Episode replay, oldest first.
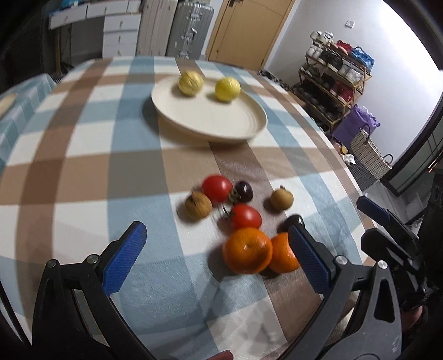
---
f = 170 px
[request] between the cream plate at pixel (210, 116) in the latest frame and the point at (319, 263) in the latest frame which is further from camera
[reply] The cream plate at pixel (210, 116) in the latest frame
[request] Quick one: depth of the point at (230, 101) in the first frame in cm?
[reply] 32.3 cm
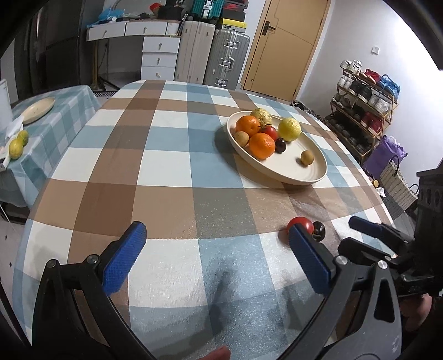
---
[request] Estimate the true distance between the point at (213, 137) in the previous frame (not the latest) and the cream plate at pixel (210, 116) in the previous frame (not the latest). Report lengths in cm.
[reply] 8.2 cm
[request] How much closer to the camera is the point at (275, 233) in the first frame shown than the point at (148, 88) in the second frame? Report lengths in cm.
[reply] 22.1 cm
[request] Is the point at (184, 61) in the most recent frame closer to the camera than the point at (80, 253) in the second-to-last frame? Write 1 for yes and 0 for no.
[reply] 0
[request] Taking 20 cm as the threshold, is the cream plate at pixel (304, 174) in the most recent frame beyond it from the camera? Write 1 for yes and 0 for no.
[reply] 1
